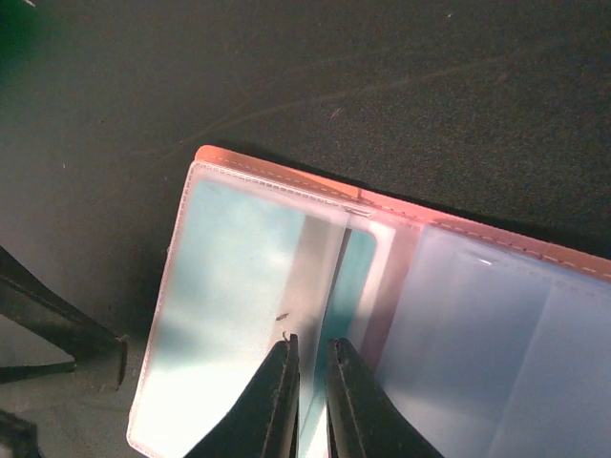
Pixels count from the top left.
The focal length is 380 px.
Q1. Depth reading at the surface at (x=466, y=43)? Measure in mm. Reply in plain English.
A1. Maybe 85 millimetres.

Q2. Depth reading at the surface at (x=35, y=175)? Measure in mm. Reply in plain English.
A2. Maybe 195 millimetres.

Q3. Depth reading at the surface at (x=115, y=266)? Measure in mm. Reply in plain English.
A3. Maybe 154 millimetres.

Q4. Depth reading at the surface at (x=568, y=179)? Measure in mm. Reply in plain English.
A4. Maybe 74 millimetres.

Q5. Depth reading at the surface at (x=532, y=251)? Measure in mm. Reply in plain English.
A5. Maybe 75 millimetres.

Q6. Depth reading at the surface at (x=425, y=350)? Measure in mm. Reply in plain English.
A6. Maybe 84 millimetres.

